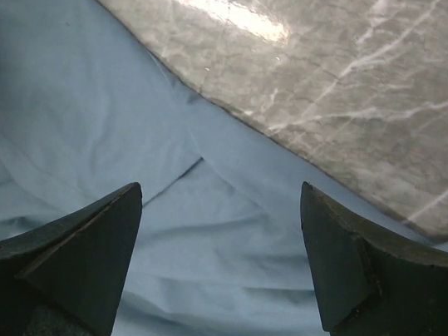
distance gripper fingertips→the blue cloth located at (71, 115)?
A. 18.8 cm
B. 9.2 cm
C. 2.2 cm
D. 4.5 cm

A. 18.8 cm

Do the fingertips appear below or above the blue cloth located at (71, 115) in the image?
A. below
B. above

A. below

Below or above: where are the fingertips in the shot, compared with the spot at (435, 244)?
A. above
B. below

A. above

